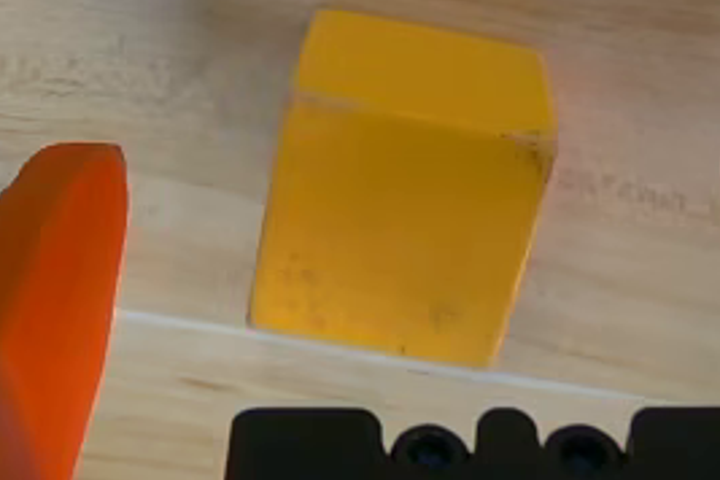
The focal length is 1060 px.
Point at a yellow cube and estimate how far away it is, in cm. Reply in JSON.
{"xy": [413, 171], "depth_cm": 14.7}
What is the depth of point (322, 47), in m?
0.163
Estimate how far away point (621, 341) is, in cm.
20.6
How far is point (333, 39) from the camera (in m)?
0.166
